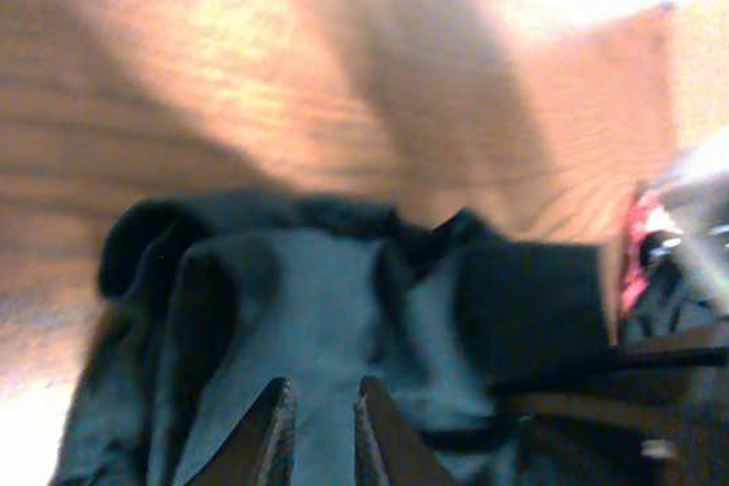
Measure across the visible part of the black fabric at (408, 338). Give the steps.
Physical size ≈ 17.7 cm
Edges: (103, 338), (606, 338)
Apparent size = 606 − 103 = 503 px
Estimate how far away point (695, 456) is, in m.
0.110
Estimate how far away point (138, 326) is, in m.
0.151
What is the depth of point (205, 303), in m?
0.162
